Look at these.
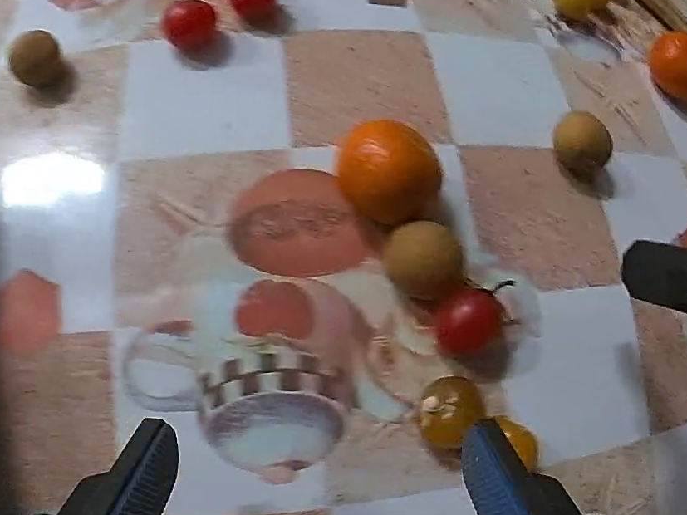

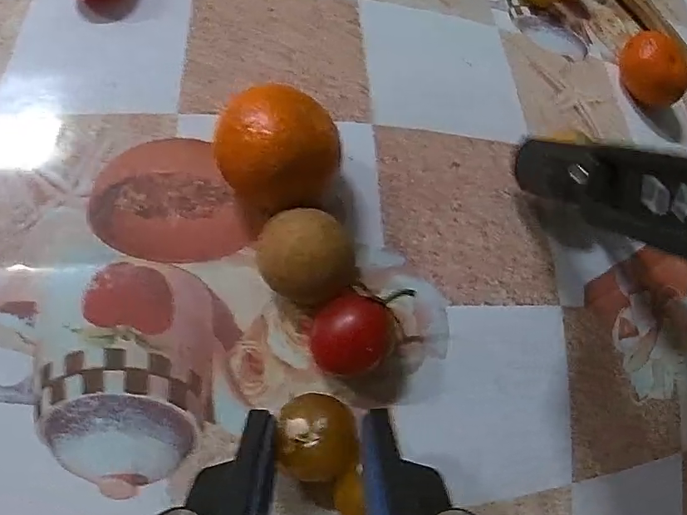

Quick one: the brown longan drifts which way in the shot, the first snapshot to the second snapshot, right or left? Left.
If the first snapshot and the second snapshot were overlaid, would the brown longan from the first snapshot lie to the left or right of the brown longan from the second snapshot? Right.
